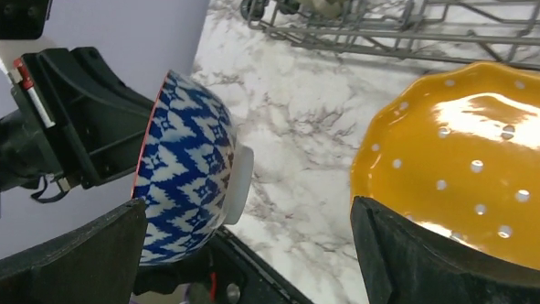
To protect a centred gripper from the orange dotted plate located at [456, 156], on which side should a bumper pad go, left or right?
right

Which direction, right or left, would you tug the dish rack located at [458, 0] to get it farther from the middle of the image?
right

